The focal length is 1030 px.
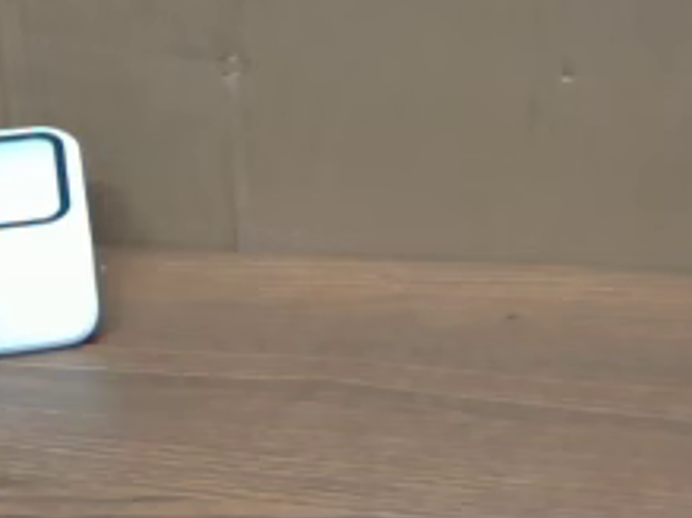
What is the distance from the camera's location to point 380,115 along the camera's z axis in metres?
0.610

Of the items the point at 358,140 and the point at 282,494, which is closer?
the point at 282,494

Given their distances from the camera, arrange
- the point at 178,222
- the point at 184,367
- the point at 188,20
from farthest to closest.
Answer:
the point at 178,222, the point at 188,20, the point at 184,367

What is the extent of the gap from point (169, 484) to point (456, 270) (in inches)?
10.19

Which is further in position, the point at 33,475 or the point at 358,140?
the point at 358,140

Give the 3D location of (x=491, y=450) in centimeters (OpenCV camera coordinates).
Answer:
(6.2, 8.4, 45.3)

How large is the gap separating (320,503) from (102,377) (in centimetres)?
15.3

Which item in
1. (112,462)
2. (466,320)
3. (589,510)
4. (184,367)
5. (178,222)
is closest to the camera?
(589,510)

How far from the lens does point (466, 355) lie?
0.532m

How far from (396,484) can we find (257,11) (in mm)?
299

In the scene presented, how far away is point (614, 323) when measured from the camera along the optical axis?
56.1 centimetres

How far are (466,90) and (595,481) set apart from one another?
25.3 cm

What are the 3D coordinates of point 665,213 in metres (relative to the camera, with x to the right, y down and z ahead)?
(0.181, -0.026, 0.607)

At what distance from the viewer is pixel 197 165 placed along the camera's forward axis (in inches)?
25.28

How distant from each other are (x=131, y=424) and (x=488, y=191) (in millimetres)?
263

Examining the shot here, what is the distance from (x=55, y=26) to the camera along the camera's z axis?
0.619 meters

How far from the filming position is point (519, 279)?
0.612m

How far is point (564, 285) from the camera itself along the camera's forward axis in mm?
607

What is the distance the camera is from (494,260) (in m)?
0.636

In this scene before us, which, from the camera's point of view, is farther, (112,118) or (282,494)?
(112,118)

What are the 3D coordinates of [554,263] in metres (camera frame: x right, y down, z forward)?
(0.124, 0.003, 0.631)

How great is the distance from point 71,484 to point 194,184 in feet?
0.869

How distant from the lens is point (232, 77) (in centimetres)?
61.4
